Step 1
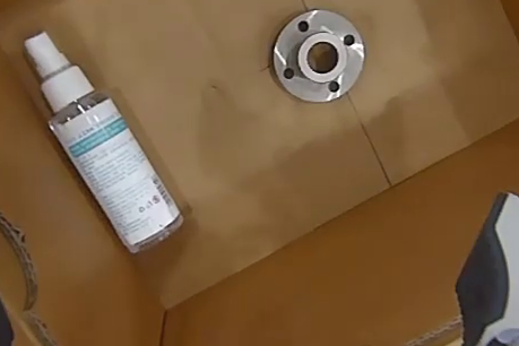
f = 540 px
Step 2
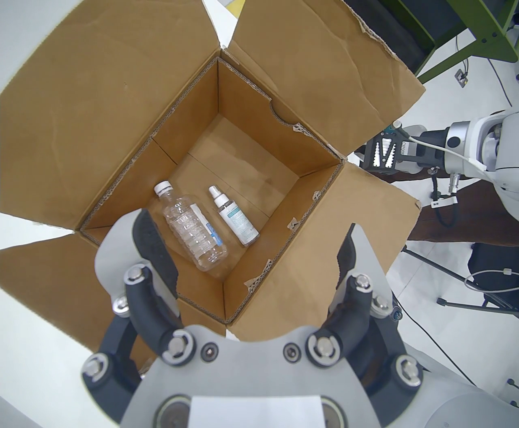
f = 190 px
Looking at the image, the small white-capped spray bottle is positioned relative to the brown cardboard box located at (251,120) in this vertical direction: down.
